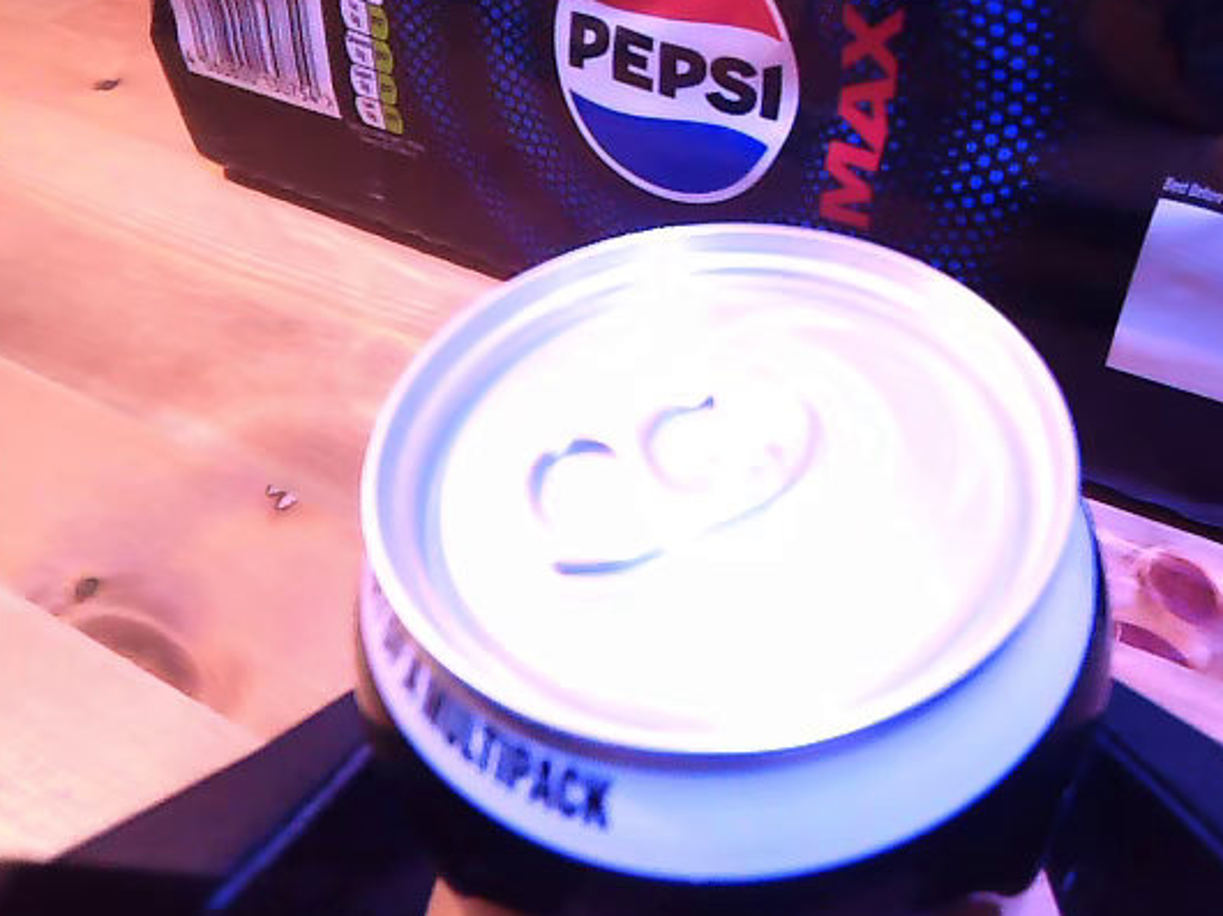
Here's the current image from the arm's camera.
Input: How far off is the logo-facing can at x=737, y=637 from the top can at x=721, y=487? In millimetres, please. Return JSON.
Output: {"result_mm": 13}
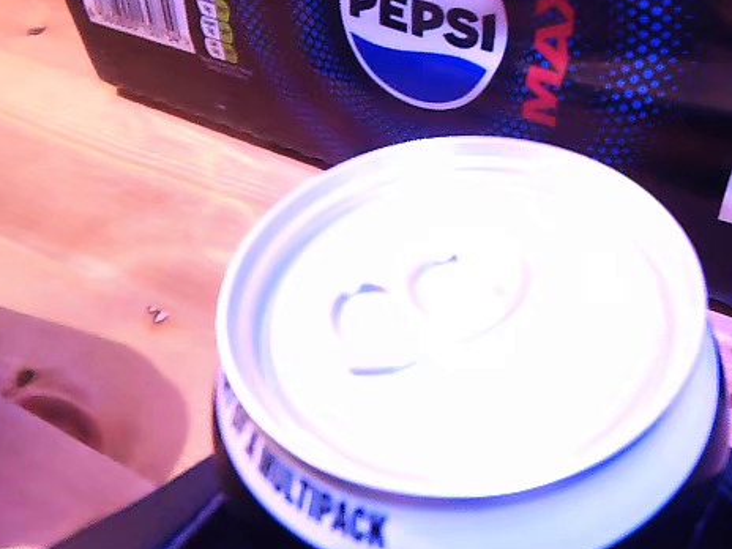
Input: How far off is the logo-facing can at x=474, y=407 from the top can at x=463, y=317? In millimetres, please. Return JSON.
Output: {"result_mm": 12}
